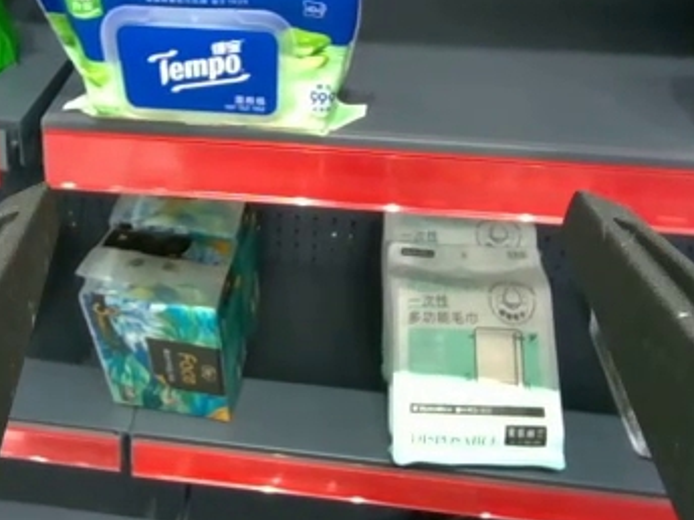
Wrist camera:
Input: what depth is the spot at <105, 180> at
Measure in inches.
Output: 16.6
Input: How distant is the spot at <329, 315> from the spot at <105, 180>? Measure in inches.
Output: 17.0
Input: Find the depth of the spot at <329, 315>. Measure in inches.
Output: 32.0
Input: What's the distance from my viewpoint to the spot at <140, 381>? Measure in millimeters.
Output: 662
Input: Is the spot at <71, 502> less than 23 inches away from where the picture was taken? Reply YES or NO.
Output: NO.
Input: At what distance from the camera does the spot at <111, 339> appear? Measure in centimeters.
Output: 61.6
